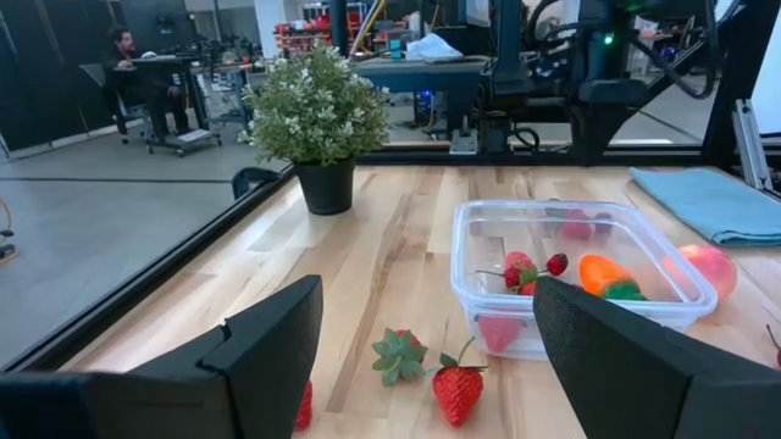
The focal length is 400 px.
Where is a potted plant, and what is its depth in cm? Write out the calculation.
Pixel: (319, 123)
Endpoints: (288, 160), (364, 78)
Size in pixels = sqrt((364 - 288)**2 + (160 - 78)**2) = 112 px
Real size ~ 13.5 cm
Depth = focal length * real size / size in pixels = 400 * 13.5 / 112 = 48.2 cm
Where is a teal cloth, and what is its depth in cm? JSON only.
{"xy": [725, 209], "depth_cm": 46.9}
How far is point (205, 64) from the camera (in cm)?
341.8
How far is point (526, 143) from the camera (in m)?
0.698
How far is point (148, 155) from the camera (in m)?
3.501
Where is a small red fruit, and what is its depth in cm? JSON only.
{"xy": [557, 264], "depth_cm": 36.6}
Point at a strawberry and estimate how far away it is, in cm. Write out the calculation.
Pixel: (399, 349)
Endpoints: (399, 329), (399, 377)
Size in pixels = 377 - 329 = 48 px
Real size ~ 3.4 cm
Depth = focal length * real size / size in pixels = 400 * 3.4 / 48 = 28.3 cm
